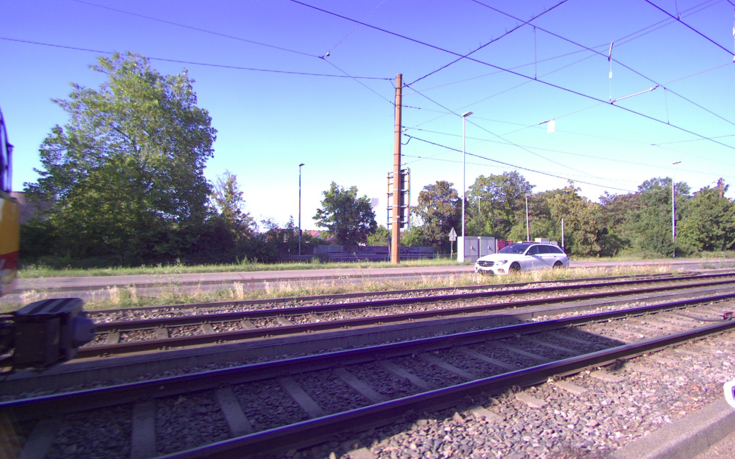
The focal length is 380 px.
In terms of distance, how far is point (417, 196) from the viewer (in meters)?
48.9

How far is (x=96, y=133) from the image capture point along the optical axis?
28070 mm

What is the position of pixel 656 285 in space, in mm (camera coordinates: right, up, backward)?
(9257, -1729, -12123)

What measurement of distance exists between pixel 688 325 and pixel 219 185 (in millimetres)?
44513

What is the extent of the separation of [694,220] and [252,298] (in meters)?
48.1

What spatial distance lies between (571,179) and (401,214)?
111 feet

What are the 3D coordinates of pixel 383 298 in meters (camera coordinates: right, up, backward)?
(0.38, -1.52, -8.75)

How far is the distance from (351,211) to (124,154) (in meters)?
19.0

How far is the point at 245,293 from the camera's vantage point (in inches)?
341

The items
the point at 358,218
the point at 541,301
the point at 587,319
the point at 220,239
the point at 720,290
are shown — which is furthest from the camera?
the point at 358,218

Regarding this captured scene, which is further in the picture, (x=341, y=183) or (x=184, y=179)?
(x=341, y=183)

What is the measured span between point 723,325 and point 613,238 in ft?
170

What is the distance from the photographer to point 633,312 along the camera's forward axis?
793 cm

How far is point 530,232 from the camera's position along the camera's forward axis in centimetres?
3261

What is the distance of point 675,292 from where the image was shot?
10590 millimetres

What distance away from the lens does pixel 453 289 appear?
10707mm

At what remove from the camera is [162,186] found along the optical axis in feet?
82.0

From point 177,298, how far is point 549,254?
15587 mm

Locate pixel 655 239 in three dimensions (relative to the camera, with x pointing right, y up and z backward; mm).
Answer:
(26213, -870, -34492)

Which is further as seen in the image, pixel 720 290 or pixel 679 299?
pixel 720 290

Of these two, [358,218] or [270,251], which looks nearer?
[270,251]

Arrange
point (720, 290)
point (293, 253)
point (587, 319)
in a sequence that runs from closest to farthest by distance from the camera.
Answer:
point (587, 319) → point (720, 290) → point (293, 253)

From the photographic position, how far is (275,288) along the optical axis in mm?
9069
